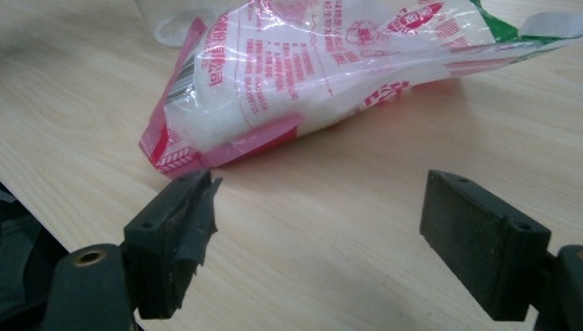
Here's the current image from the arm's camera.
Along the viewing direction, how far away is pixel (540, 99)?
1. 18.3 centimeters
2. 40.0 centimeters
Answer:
1
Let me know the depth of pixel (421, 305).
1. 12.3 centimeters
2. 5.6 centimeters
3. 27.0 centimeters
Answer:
1
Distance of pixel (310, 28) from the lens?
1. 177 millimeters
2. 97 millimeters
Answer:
1
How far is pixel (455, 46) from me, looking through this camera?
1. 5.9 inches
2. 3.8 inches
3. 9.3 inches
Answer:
1
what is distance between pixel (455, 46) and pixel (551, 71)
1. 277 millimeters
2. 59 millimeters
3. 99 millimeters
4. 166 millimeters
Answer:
3
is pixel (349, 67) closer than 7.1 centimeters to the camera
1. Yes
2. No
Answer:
2
